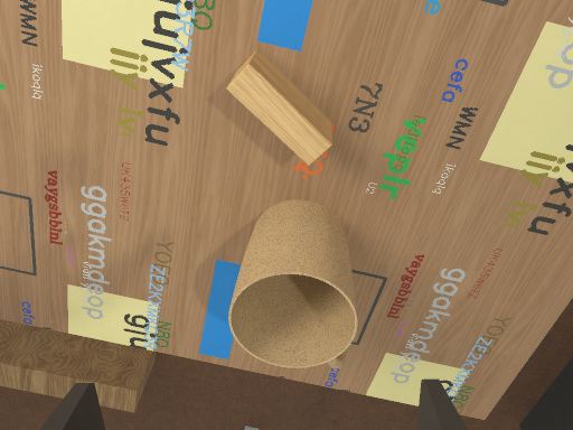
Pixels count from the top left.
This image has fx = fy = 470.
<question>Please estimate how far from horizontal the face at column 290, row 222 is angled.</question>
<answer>87°.</answer>
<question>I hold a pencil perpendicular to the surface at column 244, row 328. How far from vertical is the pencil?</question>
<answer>90°.</answer>
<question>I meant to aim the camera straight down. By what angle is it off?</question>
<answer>31°.</answer>
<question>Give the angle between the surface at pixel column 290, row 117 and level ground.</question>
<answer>0°.</answer>
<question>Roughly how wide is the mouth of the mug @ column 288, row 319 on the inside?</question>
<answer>9.0 centimetres.</answer>
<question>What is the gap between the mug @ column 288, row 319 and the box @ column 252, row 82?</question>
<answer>5.2 centimetres.</answer>
